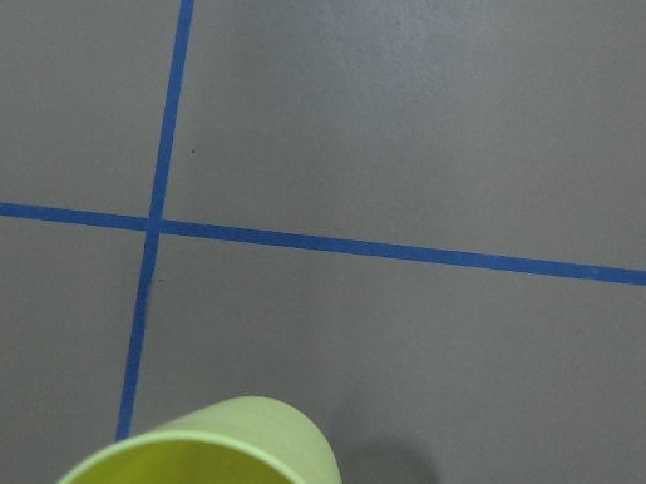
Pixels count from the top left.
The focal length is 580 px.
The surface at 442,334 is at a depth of 40.5 centimeters.
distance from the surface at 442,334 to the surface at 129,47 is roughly 30.7 centimeters
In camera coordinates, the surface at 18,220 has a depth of 41.4 centimeters.
